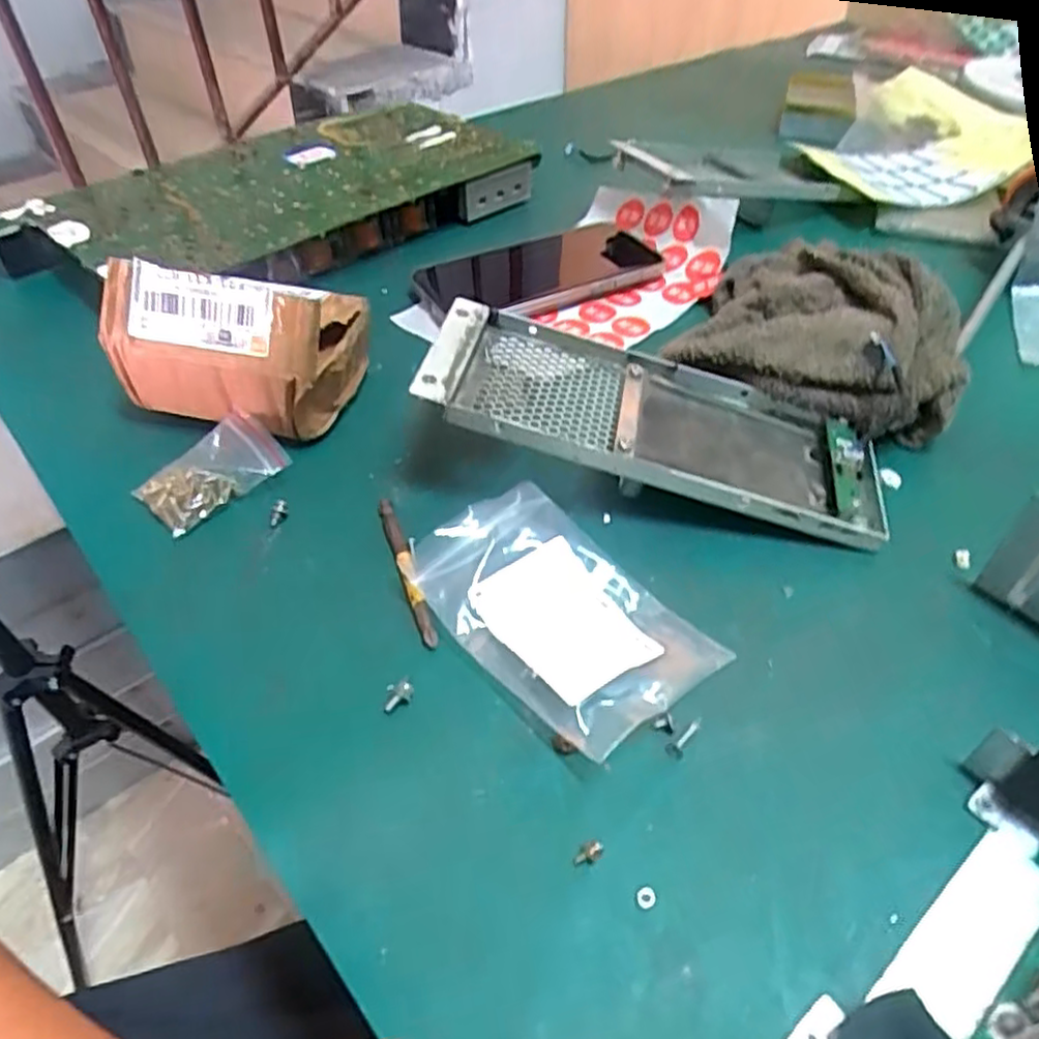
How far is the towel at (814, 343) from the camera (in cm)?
40.8
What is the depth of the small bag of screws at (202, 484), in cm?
36.3
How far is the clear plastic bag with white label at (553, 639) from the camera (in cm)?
29.9
